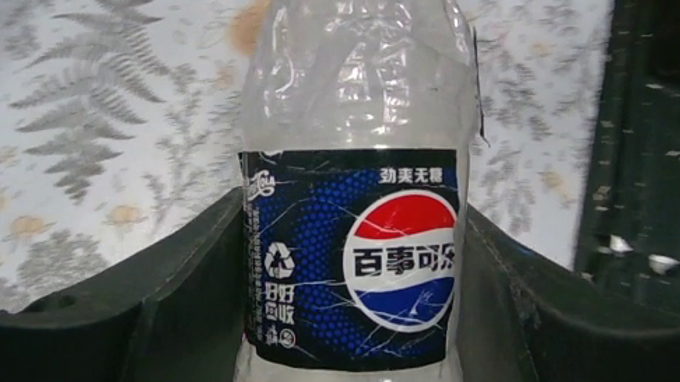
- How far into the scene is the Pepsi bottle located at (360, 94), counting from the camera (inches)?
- Somewhere near 4.0 in.
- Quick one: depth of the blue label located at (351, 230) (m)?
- It's 0.099 m away.
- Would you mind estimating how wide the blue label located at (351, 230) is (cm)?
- It measures about 4.0 cm.
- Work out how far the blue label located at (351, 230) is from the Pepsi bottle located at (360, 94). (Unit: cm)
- Roughly 2.5 cm in a straight line.
